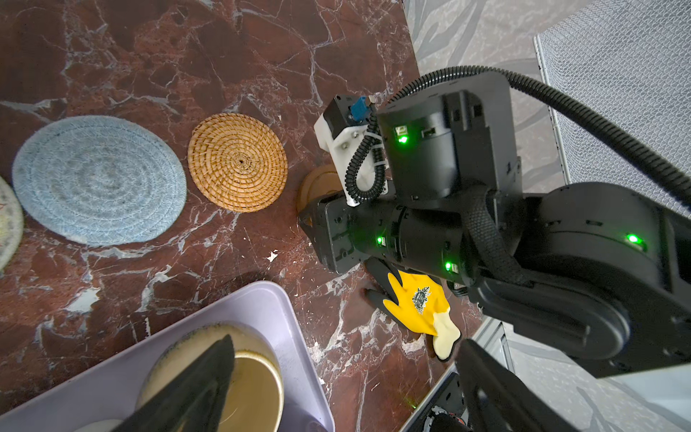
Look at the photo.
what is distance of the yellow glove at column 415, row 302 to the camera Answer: It's 39.2 cm away.
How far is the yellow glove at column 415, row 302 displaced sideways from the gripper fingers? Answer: Maybe 11.7 cm to the right.
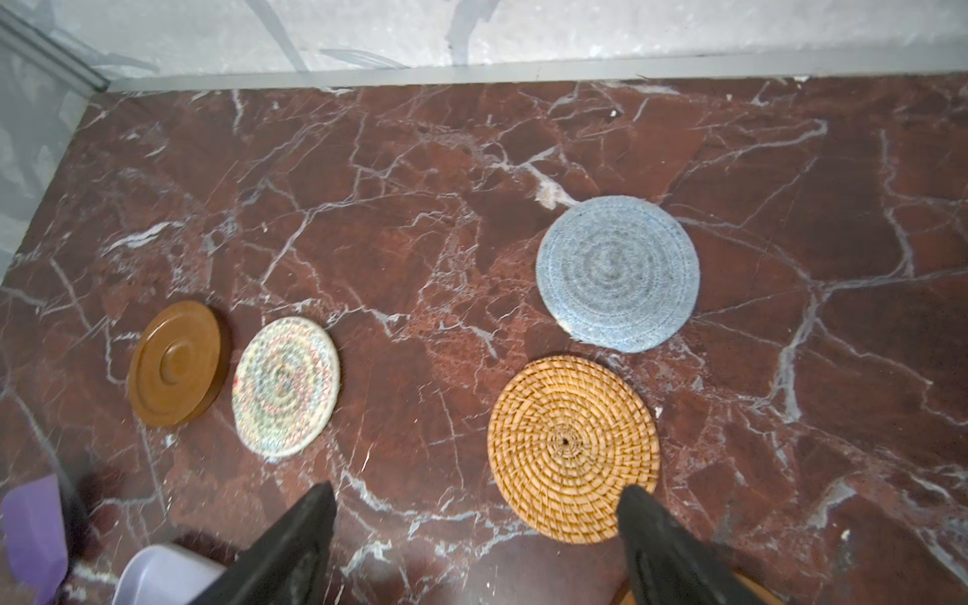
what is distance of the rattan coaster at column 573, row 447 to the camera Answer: It's 22.2 cm away.
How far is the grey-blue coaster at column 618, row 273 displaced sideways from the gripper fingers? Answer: Maybe 10.6 cm to the right.
